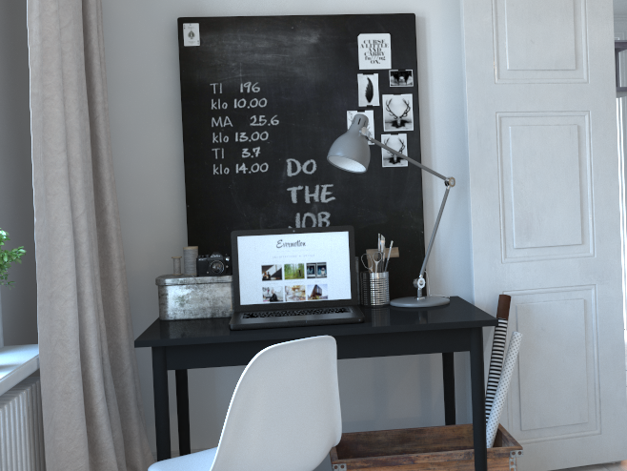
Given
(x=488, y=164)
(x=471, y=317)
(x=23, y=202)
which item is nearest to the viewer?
(x=471, y=317)

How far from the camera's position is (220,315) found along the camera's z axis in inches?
122

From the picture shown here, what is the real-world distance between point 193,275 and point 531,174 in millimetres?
1388

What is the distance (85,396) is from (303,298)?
0.81 m

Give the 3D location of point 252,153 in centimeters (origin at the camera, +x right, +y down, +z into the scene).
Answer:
(-24, -33, 339)

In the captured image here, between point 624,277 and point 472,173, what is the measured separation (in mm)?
3826

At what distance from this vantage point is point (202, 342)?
270 centimetres

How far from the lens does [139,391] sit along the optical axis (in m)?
3.33

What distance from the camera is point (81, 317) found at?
2743mm

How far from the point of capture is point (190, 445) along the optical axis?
3294 mm

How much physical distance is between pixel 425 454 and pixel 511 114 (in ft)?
4.49

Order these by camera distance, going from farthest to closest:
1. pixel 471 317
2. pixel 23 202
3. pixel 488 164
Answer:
pixel 488 164 → pixel 23 202 → pixel 471 317

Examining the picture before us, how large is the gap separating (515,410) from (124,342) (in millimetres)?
1555

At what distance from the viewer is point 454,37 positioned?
345cm

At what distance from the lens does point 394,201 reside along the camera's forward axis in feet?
11.2

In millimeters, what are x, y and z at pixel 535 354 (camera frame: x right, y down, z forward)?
(899, 482, 3387)

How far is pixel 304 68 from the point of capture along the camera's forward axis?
11.1 ft

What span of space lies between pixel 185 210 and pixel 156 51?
64 cm

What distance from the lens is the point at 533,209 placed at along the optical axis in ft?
11.0

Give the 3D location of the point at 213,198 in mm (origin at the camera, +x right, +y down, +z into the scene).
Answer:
(-393, -146, 3394)

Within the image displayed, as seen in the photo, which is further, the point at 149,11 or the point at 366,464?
the point at 149,11

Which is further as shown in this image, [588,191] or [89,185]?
[588,191]
